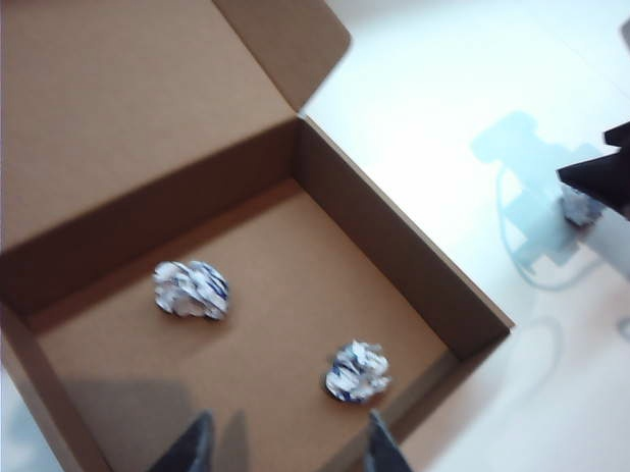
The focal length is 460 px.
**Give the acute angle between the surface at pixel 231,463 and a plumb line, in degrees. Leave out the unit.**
89

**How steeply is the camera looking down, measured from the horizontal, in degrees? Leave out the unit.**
58

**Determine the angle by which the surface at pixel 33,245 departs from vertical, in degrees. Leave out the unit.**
5

